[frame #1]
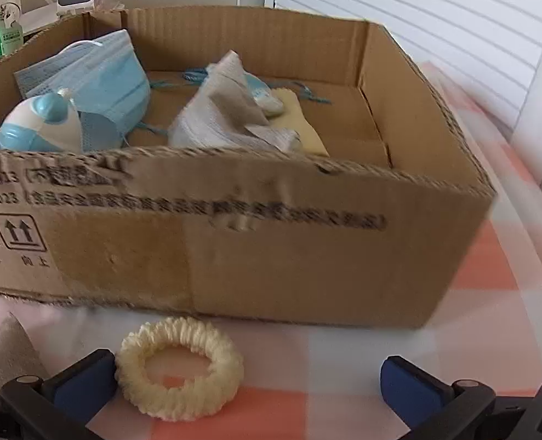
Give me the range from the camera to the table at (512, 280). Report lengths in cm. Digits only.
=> 18.4
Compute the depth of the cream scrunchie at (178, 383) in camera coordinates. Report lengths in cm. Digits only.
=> 13.6
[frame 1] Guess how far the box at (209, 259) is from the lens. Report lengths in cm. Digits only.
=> 13.2
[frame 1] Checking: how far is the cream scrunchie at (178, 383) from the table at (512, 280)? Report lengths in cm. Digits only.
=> 16.8
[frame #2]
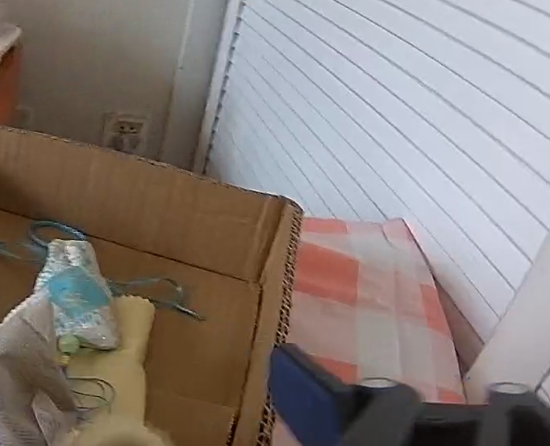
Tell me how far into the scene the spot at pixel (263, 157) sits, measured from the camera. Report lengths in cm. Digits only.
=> 80.8
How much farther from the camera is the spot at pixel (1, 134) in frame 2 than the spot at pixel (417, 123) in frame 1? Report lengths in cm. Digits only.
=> 14.6
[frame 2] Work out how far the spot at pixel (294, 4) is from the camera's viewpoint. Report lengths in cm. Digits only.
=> 72.3
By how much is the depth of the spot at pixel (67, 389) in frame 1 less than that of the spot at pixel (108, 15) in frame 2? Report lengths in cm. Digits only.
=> 79.6
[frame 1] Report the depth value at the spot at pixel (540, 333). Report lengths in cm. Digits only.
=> 16.0
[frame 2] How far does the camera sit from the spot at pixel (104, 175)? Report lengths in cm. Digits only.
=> 34.4
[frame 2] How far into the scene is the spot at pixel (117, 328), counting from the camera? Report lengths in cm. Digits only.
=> 27.5
